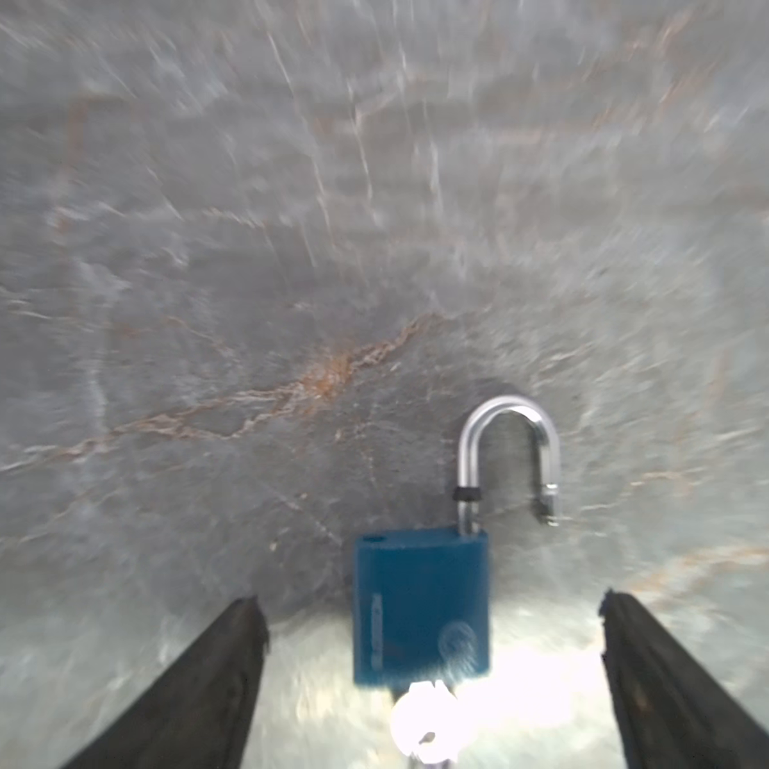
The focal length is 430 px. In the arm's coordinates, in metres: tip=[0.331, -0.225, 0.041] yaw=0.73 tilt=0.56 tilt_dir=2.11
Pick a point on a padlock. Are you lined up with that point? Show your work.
Padlock: at (423, 572)
Where the gripper would land: (413, 597)
Offset right in the picture ≈ 0.003 m
Offset up in the picture ≈ 0.006 m
Picture right, in the arm's axes = (cos(yaw), sin(yaw)) = (cos(0.73), sin(0.73)) = (0.745, 0.667)
Picture up, in the arm's axes = (-sin(yaw), cos(yaw)) = (-0.667, 0.745)
Move = offset right · picture right + offset up · picture up = 0.003 · (0.745, 0.667) + 0.006 · (-0.667, 0.745) = (-0.002, 0.006) m
New position = tip + move = (0.331, -0.225) + (-0.002, 0.006) = (0.329, -0.219) m
Distance to move = √((-0.002)² + 0.006²) = 0.006 m
Lined up (within 0.02 m)? 0.006 < 0.02, so yes
